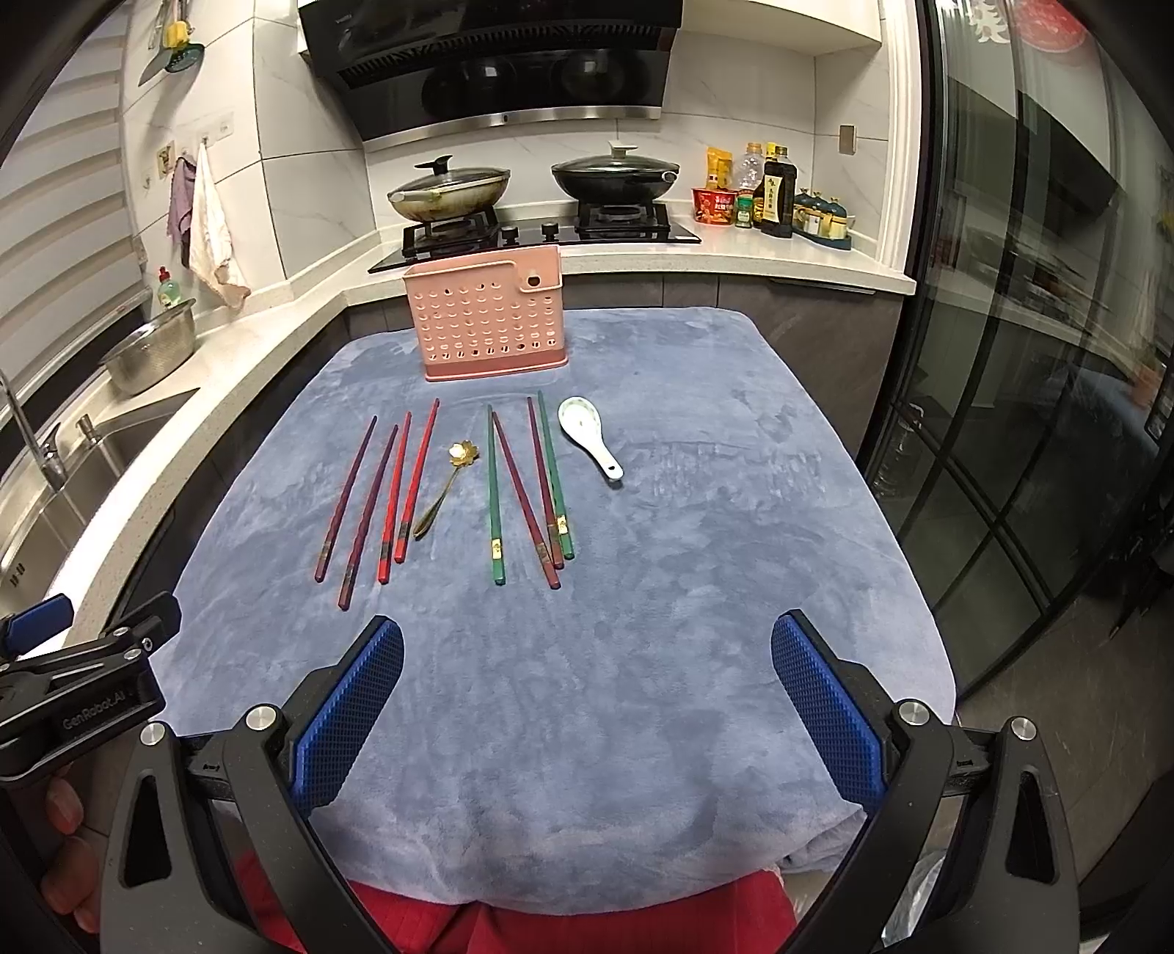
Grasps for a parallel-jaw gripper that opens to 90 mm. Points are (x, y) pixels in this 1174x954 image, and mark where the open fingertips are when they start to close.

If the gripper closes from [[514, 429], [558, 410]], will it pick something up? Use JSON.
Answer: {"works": false, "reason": "misses"}

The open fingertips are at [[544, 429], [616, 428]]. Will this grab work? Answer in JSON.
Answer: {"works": true}

